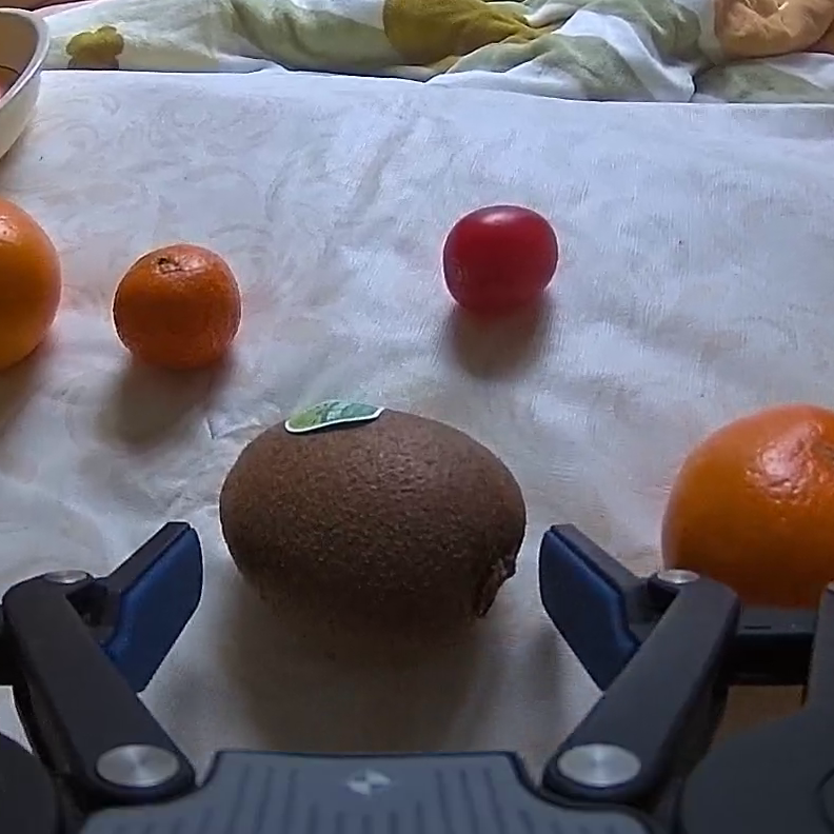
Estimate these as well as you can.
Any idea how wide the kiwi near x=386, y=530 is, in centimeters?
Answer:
About 5.1 cm.
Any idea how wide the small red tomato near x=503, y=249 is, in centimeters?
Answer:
About 3.1 cm.
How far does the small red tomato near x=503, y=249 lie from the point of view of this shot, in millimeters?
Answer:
About 204 mm.
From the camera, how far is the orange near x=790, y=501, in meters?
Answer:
About 0.126 m.
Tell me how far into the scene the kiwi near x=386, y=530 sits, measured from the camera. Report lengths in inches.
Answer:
About 4.7 in.
